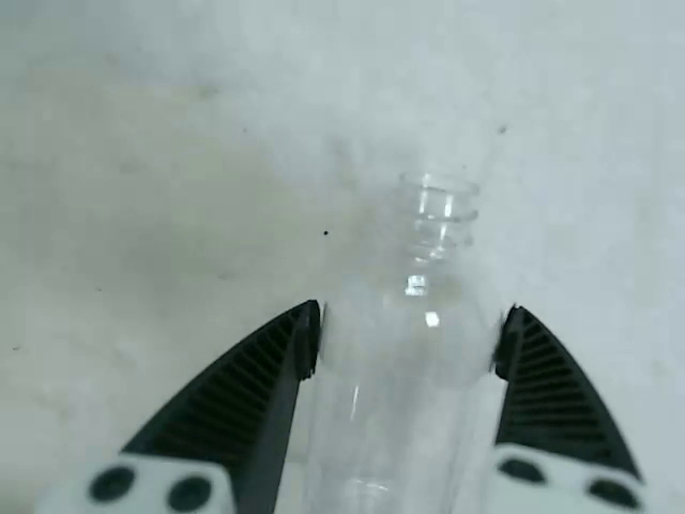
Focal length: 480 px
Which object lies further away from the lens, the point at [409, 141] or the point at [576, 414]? The point at [409, 141] lies farther out.
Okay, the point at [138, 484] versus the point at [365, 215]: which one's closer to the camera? The point at [138, 484] is nearer the lens.
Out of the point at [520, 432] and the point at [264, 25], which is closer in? The point at [520, 432], I think.
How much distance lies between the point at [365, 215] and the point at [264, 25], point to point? The distance is about 0.052 m.
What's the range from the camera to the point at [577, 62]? I'd say 0.115 m.
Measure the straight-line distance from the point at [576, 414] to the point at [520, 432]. I get 0.011 m.
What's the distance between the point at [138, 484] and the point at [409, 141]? I'd say 0.093 m.
